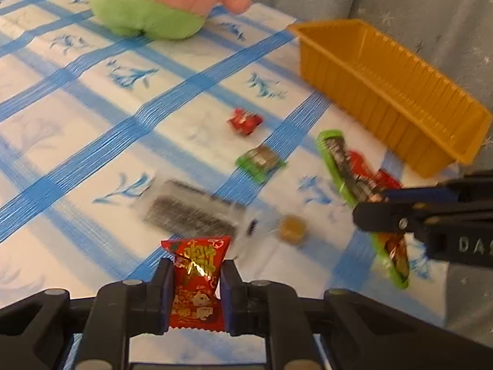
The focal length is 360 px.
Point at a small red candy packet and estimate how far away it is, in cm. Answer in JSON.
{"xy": [196, 289], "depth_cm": 14.2}
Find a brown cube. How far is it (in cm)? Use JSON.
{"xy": [292, 230], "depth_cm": 27.1}
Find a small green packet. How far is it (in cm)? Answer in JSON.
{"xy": [259, 160], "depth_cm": 30.9}
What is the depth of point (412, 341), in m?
0.061
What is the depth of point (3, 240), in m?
0.237
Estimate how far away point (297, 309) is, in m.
0.084
